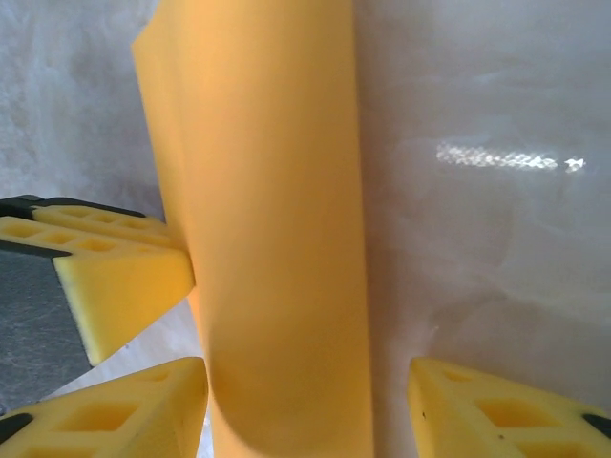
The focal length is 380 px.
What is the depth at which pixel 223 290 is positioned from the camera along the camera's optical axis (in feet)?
0.31

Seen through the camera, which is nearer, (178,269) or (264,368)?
(264,368)

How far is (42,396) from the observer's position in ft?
0.34

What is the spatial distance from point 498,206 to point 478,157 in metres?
0.01

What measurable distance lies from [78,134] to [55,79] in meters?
0.04

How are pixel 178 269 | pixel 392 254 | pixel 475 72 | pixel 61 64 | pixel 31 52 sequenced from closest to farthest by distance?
pixel 475 72 → pixel 392 254 → pixel 178 269 → pixel 61 64 → pixel 31 52

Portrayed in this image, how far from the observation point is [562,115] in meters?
0.07

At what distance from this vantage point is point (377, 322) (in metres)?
0.10

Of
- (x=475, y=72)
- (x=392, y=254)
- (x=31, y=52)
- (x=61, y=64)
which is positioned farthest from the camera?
(x=31, y=52)

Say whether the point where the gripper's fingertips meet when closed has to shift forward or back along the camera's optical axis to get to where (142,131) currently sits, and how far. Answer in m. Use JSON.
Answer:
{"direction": "forward", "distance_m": 0.072}

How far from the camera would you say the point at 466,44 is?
0.256ft

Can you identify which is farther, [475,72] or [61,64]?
[61,64]

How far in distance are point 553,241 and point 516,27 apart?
0.140ft

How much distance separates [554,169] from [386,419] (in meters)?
0.08

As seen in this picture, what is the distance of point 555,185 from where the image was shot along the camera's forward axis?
7.3cm

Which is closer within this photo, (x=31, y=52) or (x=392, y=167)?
(x=392, y=167)

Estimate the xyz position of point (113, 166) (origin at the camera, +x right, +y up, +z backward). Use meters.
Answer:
(-0.099, 0.034, -0.191)

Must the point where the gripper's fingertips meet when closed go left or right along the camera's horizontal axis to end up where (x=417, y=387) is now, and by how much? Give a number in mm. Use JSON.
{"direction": "right", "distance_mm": 25}

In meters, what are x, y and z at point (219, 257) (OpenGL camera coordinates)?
(-0.022, -0.006, -0.093)

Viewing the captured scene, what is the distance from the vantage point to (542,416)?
6.4 cm

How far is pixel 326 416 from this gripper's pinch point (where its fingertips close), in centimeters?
1.3

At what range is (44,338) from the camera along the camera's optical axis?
98 millimetres

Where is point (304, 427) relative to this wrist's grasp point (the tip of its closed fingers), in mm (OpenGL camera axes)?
(-1, -15, -2)

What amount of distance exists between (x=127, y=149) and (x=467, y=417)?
0.18 m

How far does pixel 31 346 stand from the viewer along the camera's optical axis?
0.10m

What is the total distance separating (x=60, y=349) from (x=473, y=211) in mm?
110

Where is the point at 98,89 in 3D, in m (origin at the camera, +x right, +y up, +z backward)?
(-0.103, 0.072, -0.185)
